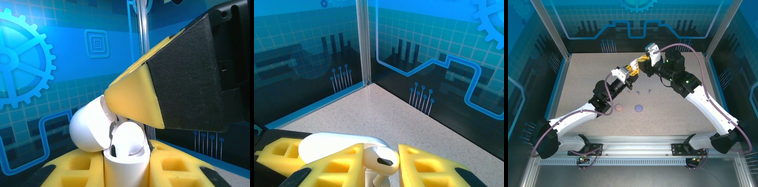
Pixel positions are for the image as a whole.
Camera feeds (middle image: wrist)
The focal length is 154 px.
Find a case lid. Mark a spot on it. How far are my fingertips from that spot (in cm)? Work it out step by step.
Where the fingertips would meet: at (381, 151), depth: about 9.3 cm
Case lid: at (332, 142), depth: about 9.6 cm
Ahead = object depth - fingertip depth = 9.6 - 9.3 = 0.3 cm
Right of the fingertips: about -3.1 cm
Down from the fingertips: about -0.5 cm
Straight-line distance = sqrt(ahead^2 + right^2 + down^2) = sqrt(0.3^2 + (-3.1)^2 + (-0.5)^2) = 3.2 cm
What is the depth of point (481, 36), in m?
0.430
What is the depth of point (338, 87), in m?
0.850
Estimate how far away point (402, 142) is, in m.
0.583
